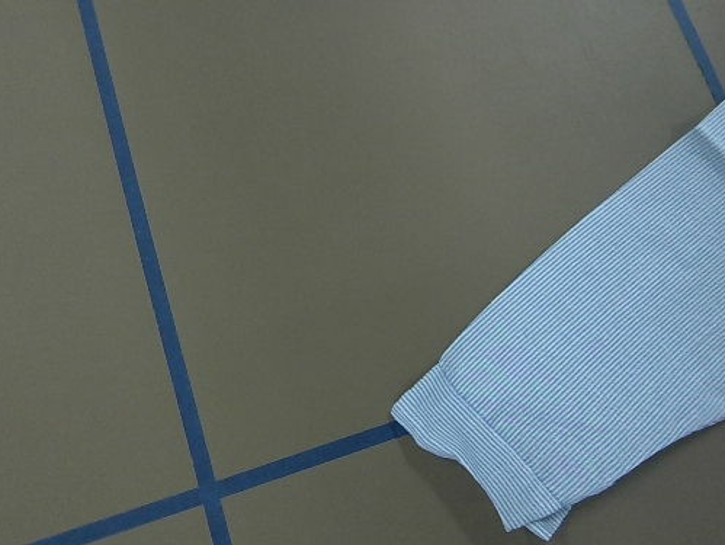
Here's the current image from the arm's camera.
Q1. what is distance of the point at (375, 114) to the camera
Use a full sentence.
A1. From the viewpoint of this photo, the point at (375, 114) is 448 mm away.

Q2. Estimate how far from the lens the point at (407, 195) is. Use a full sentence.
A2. Looking through the camera, the point at (407, 195) is about 437 mm away.

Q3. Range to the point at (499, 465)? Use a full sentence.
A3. The range from the camera to the point at (499, 465) is 396 mm.

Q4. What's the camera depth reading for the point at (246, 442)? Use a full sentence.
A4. The distance from the camera to the point at (246, 442) comes out to 403 mm.

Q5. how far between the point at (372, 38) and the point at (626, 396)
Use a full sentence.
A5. Measured point to point, the point at (372, 38) and the point at (626, 396) are 286 mm apart.

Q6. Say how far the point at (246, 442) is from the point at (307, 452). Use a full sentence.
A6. The real-world distance between the point at (246, 442) and the point at (307, 452) is approximately 36 mm.

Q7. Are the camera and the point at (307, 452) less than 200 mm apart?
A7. Nope.

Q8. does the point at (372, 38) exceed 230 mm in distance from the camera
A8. Yep.

